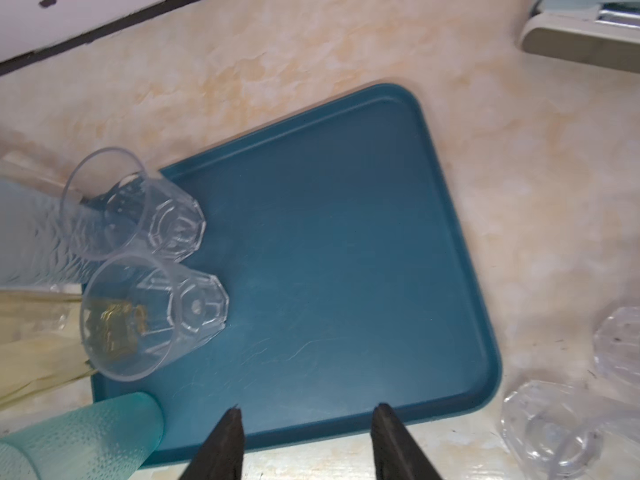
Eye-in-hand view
The dark blue tray at (334, 248): left or right of the hand?

Right

Given the gripper's current pointing direction, how far ahead of the fingertips is the dark blue tray at (334, 248), in m?

0.190 metres

